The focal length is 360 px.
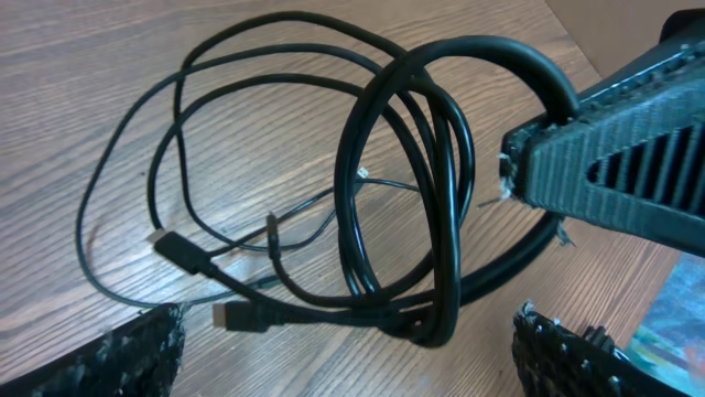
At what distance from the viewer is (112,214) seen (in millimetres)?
311

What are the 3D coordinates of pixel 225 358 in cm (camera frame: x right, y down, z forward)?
(-11.1, 13.8, 30.8)

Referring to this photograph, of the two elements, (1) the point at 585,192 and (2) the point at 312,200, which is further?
(2) the point at 312,200

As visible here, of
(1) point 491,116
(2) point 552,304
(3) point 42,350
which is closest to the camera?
(3) point 42,350

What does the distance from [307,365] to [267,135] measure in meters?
0.24

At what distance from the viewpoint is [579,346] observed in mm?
72

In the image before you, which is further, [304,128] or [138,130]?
[304,128]

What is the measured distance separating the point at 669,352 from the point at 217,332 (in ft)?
3.44

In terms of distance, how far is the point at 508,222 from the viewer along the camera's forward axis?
477mm

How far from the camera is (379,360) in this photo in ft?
1.17

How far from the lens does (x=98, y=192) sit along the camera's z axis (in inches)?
12.30

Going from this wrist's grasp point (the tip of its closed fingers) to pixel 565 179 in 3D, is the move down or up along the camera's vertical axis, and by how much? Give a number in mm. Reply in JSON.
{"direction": "up", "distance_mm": 38}

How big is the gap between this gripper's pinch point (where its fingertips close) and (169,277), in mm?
272

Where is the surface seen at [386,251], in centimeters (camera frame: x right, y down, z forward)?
(3.6, 5.8, 39.7)

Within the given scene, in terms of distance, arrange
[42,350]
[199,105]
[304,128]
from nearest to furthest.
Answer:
[42,350]
[199,105]
[304,128]

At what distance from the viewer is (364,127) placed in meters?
0.10

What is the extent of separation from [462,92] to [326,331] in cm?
38.3

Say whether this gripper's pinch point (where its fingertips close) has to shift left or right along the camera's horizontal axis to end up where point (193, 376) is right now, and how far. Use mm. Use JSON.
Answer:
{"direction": "left", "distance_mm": 133}

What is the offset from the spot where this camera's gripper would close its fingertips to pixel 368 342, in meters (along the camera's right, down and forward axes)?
(0.016, 0.110, 0.264)

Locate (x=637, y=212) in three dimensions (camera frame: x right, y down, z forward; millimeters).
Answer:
(68, 3, 84)

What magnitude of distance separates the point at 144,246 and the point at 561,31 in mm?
775

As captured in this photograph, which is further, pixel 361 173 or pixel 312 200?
pixel 361 173

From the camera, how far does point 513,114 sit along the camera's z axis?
0.55m

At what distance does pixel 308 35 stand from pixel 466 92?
0.24 metres

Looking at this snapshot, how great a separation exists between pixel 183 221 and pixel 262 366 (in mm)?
150

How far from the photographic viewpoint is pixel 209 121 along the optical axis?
0.37m

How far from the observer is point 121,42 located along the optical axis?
362 mm
